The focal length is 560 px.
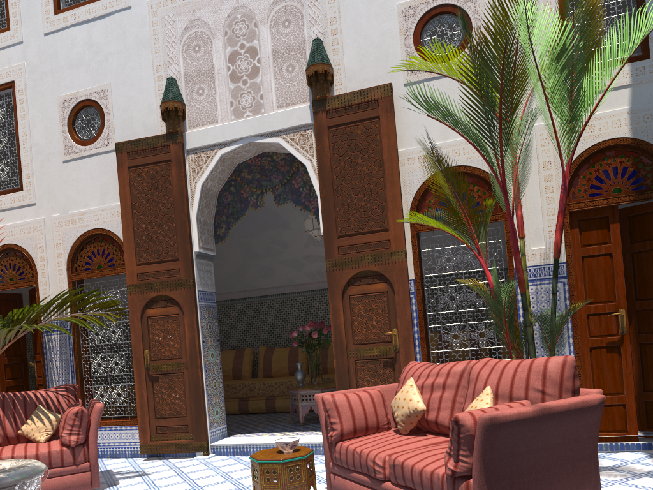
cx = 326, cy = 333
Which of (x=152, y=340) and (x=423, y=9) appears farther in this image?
(x=152, y=340)

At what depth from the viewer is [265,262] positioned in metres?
6.69

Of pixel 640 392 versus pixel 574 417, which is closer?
pixel 574 417

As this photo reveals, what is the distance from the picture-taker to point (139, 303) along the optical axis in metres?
4.40

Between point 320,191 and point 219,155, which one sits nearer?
point 320,191

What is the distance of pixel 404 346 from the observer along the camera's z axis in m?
3.78

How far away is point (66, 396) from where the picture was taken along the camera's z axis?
3863 mm

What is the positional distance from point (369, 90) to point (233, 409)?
3610 mm

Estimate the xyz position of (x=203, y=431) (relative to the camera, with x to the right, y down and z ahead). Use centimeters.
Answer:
(-94, 75, 429)

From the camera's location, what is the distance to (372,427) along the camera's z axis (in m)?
2.91

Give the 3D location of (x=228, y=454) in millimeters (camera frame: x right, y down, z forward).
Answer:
(-753, 933, 4297)

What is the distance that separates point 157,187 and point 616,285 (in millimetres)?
3349

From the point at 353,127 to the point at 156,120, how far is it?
1668mm

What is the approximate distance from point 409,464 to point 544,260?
1924 millimetres

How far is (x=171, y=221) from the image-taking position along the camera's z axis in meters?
4.33

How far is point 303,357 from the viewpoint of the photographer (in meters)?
6.34

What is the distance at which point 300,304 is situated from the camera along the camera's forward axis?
6558 mm

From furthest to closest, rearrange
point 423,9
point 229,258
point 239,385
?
point 229,258, point 239,385, point 423,9

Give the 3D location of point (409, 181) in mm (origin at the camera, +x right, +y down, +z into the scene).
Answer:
(564, -1036, 3816)

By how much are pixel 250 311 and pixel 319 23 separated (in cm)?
350

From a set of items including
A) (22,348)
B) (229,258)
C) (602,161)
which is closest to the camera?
(602,161)

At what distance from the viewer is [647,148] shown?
11.0 ft

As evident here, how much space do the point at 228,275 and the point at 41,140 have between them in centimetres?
258
